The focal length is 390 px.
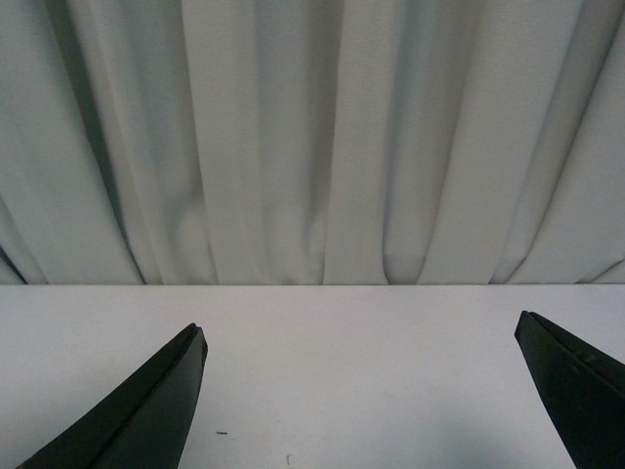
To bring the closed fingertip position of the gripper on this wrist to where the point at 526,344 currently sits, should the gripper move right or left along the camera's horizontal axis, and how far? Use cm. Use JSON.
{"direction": "right", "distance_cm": 4.6}

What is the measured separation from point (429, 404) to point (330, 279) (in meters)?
0.209

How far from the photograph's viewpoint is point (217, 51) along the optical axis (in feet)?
1.162

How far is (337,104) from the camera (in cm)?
38.0

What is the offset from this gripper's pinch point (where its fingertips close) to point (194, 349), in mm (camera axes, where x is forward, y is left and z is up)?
(-7, 36, -4)

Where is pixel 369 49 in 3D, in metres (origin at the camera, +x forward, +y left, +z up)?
(0.349, -0.051, 0.171)

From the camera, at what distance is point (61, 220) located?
48.4 centimetres

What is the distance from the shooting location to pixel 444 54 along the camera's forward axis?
0.374m

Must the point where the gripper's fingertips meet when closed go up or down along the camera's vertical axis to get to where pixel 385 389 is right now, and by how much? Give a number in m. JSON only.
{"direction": "down", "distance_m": 0.134}

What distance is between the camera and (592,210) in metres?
0.444

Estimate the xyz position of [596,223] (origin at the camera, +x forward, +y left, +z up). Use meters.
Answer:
(0.456, -0.336, 0.019)

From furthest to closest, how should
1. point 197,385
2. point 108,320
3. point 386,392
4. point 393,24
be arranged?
point 108,320
point 386,392
point 393,24
point 197,385

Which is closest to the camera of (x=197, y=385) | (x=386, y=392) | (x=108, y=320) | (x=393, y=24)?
(x=197, y=385)

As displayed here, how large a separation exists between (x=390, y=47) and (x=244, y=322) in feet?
1.142

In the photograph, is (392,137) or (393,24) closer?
(393,24)

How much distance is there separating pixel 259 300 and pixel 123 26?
34.2 cm

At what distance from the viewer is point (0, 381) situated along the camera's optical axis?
41.9 centimetres

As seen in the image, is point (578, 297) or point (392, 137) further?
point (578, 297)

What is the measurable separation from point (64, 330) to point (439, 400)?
1.470 feet

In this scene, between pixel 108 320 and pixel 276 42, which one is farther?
pixel 108 320

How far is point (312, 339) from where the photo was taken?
0.466m

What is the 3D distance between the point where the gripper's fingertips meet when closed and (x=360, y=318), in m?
0.407

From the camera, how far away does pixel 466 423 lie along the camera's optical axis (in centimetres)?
36.9

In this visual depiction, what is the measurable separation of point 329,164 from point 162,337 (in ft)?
0.943

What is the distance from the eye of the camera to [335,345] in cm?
45.6

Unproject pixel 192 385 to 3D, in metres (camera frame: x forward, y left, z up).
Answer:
(0.092, 0.028, -0.035)

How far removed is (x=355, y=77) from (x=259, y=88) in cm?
9.3
